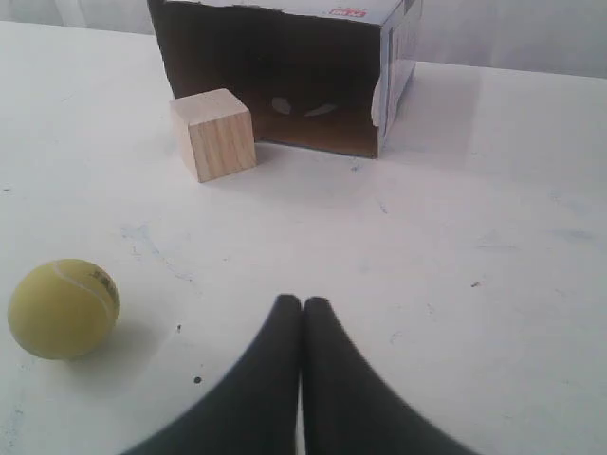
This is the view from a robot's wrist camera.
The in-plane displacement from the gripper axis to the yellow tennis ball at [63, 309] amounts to 0.130 m left and 0.071 m down.
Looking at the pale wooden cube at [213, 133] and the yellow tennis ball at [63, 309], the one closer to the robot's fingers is the yellow tennis ball.
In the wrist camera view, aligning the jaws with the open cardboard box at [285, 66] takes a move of 0.012 m left and 0.042 m up.
